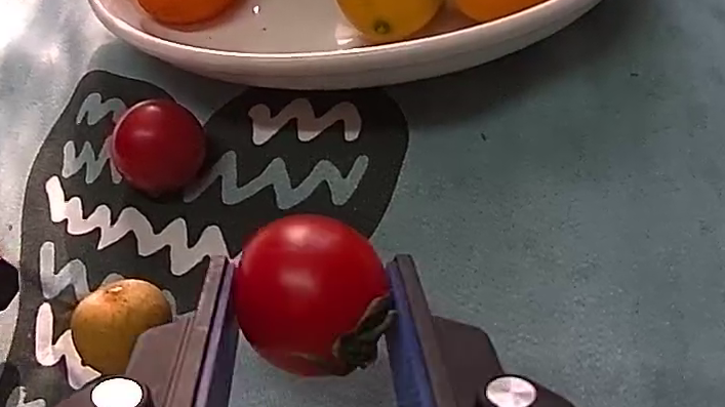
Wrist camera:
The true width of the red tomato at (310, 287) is 2.8 centimeters.
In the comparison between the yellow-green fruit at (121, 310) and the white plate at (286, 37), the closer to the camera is the yellow-green fruit.
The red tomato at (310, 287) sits 10.4 centimeters from the camera.
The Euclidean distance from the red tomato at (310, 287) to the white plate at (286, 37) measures 14.9 centimeters.
